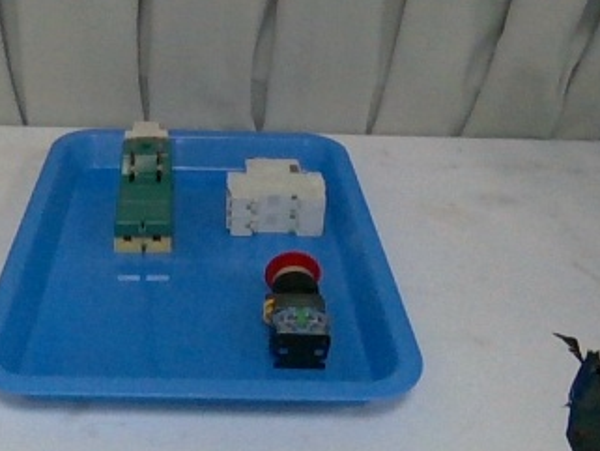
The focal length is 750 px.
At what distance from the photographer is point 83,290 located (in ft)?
1.71

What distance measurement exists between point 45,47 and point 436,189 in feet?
1.25

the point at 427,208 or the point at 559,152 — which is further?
the point at 559,152

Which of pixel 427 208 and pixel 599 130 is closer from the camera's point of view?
pixel 427 208

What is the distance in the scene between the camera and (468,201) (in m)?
0.68

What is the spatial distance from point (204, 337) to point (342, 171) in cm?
21.3

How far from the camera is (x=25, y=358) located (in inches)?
18.13

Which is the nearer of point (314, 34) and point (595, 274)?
point (595, 274)

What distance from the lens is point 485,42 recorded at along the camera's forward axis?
28.68 inches

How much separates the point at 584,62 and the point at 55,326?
54.6cm

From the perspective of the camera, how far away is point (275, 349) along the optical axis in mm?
471

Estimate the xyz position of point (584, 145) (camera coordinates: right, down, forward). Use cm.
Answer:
(28.5, -8.3, 80.2)

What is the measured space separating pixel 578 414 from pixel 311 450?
0.34m

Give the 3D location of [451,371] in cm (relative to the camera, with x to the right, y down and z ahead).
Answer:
(9.4, 9.2, 49.7)

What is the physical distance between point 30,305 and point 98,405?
98 millimetres

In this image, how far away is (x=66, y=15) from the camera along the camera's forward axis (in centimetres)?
65.1

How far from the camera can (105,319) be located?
49.9 centimetres

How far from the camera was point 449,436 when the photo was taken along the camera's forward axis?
1.483 feet

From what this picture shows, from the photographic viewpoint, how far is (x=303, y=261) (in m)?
0.52

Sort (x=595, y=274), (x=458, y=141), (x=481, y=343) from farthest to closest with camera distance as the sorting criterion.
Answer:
1. (x=458, y=141)
2. (x=595, y=274)
3. (x=481, y=343)

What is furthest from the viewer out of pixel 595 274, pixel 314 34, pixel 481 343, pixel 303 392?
pixel 314 34

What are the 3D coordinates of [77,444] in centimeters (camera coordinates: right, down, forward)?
(-12.5, 12.3, 41.1)

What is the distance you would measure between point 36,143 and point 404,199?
1.150ft
